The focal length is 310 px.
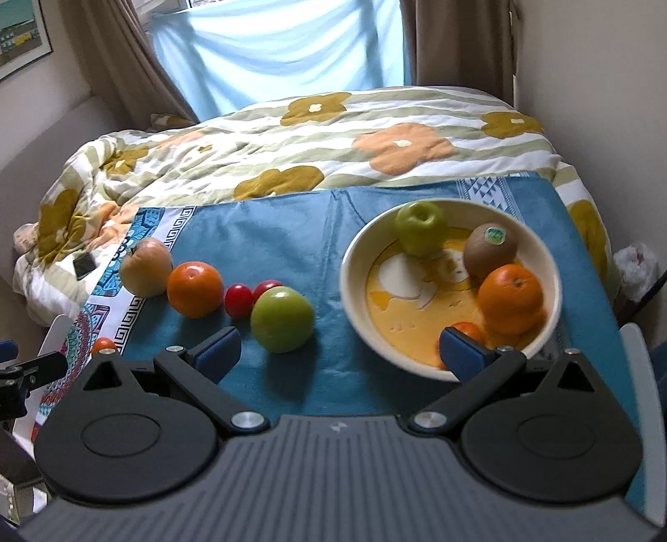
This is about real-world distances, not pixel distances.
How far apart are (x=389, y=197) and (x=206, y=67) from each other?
156.9 centimetres

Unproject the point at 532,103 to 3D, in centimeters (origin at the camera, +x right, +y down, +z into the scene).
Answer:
(83.9, -66.5, 102.3)

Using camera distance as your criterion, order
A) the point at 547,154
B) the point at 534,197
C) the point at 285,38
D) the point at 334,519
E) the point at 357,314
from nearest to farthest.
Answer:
the point at 334,519, the point at 357,314, the point at 534,197, the point at 547,154, the point at 285,38

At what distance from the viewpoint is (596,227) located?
500 millimetres

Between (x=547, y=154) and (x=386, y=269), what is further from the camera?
(x=547, y=154)

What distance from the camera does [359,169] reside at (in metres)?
0.798

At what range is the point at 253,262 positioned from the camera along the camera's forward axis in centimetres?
35.6

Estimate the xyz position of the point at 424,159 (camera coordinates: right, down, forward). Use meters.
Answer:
(0.236, -0.267, 0.795)

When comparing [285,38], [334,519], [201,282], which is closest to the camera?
[334,519]

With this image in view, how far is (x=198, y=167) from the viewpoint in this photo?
3.238 ft

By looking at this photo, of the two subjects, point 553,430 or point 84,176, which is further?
point 84,176

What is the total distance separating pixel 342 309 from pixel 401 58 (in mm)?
1535

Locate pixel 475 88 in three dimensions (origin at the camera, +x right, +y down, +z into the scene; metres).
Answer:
(0.666, -0.816, 1.231)

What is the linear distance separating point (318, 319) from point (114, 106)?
1.907 m

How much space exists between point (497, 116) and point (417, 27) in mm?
582

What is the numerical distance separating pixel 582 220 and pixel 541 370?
647 millimetres

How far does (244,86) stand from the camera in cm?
145.6

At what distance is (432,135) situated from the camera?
864 millimetres

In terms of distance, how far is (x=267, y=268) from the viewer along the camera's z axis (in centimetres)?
34.5

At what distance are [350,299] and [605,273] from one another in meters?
0.601

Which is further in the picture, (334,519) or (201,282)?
(201,282)

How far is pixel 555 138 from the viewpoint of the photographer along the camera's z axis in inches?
36.25

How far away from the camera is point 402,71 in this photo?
1.389 metres
